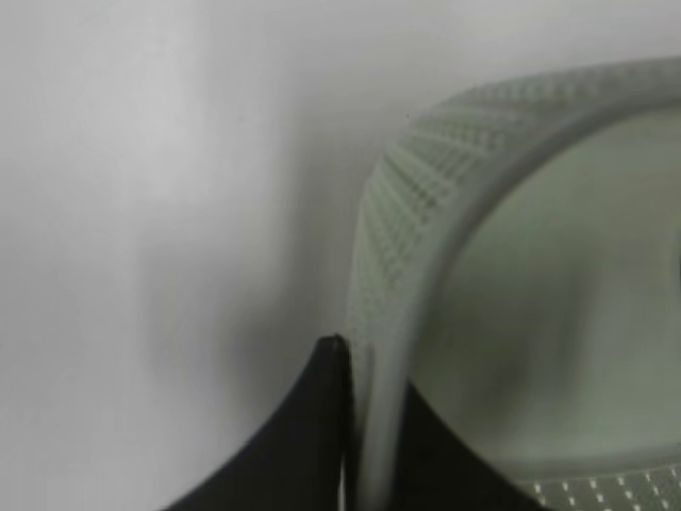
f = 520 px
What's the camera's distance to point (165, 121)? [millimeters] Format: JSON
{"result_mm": 169}
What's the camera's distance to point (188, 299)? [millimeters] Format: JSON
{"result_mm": 185}
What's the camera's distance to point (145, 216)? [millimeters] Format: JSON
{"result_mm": 176}
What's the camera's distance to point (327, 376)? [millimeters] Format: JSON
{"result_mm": 97}
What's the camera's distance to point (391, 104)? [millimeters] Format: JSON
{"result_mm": 179}
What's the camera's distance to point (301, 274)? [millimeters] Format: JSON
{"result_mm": 189}
